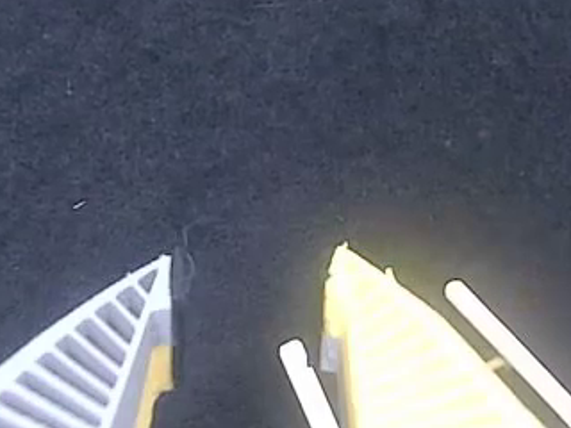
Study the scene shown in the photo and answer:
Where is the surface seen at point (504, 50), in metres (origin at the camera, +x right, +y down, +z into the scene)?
(0.061, -0.046, 0.227)

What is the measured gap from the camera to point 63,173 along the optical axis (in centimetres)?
18.2

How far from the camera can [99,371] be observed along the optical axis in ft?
0.358

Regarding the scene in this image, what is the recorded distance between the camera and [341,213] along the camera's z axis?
201 millimetres

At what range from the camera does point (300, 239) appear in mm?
196

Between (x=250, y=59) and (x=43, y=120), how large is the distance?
5.3 centimetres

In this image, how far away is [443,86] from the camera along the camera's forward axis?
0.219 metres

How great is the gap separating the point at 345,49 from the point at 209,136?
0.045 meters

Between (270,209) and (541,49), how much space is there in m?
0.096

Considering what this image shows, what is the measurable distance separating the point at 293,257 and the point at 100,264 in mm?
45

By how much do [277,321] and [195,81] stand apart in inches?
2.42

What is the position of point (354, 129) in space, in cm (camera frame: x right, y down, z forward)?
(1.8, -2.2, 20.7)

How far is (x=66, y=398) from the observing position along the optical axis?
103 mm

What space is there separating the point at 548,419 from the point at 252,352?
0.253 feet

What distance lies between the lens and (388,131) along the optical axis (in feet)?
0.690

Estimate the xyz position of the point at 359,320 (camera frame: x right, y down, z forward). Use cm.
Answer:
(1.1, 1.6, 12.2)

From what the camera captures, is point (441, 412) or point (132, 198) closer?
point (441, 412)

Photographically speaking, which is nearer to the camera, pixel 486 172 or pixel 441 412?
pixel 441 412

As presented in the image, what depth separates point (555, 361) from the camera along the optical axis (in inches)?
8.27

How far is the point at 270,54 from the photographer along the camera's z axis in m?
0.205

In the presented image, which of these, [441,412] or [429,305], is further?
[429,305]
